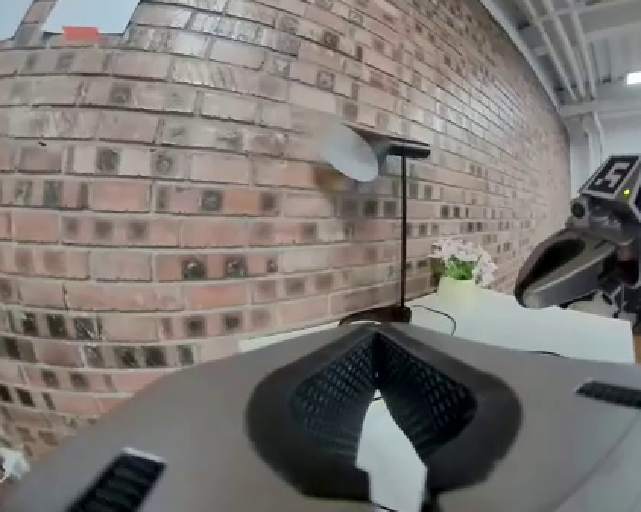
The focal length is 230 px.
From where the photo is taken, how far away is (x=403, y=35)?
48.2 cm

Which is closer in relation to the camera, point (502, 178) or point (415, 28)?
point (415, 28)

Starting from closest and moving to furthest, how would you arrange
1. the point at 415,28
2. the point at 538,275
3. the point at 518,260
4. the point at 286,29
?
1. the point at 538,275
2. the point at 286,29
3. the point at 415,28
4. the point at 518,260

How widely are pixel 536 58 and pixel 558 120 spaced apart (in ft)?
3.031

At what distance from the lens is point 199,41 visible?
1.056 ft

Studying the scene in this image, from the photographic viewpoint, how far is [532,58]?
3.142 feet

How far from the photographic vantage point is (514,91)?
33.00 inches

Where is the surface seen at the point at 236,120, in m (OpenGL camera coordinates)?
(-0.175, 0.252, -0.396)

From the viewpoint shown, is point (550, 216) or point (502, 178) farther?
point (550, 216)

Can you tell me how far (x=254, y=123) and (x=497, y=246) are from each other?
114.6 cm

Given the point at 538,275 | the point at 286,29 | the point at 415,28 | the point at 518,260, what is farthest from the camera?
the point at 518,260

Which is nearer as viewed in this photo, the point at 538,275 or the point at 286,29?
the point at 538,275

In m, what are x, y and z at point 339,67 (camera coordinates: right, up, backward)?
(0.026, 0.455, -0.443)

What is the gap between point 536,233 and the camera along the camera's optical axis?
122.7 cm

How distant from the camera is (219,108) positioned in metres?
0.379

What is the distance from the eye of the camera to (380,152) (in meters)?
0.399

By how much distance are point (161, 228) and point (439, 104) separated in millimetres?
858

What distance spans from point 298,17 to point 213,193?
456 millimetres

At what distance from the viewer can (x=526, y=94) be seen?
93.2cm

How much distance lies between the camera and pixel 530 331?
411 mm

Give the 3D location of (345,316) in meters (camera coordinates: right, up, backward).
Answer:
(0.060, -0.155, -0.583)

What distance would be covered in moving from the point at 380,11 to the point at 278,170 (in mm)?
604

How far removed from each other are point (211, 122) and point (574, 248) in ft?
1.902
